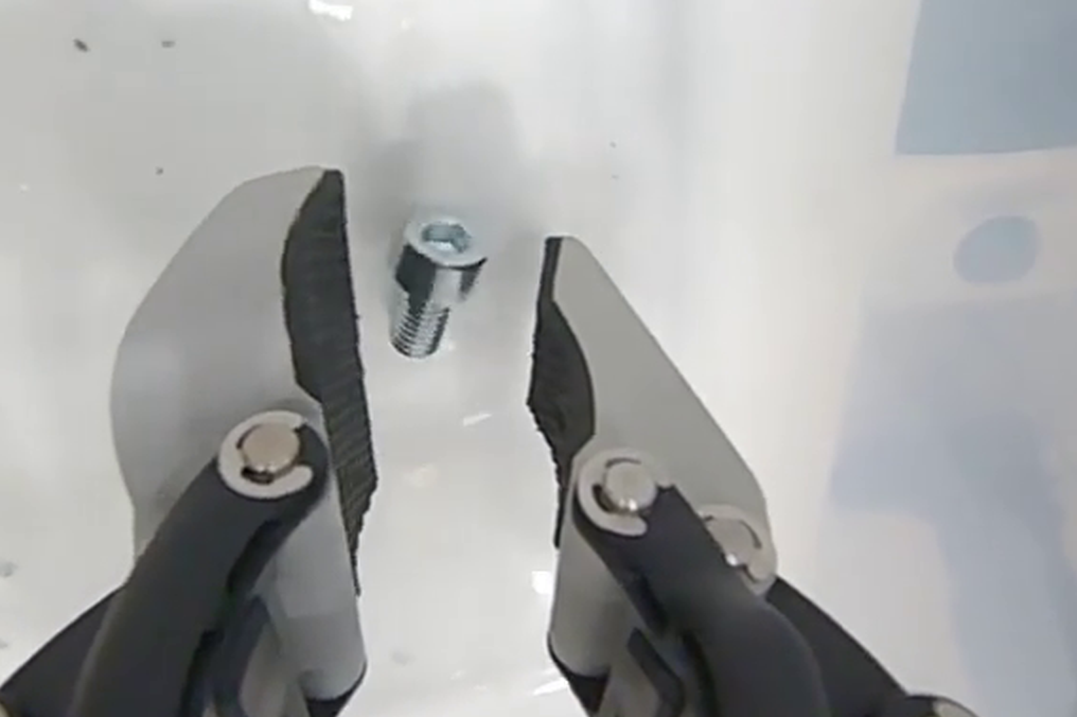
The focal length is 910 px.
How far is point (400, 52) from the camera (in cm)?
11.2
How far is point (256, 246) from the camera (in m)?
0.108
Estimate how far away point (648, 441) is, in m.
0.100
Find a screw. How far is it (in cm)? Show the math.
Location: (441, 256)
Opposite edges: (402, 352), (454, 220)
Apparent span = sqrt((454 - 402)^2 + (352 - 220)^2) = 142 px
Real span: about 2.1 cm
Distance from the camera = focal length * real span / apparent span = 910 * 2.1 / 142 = 13.5 cm
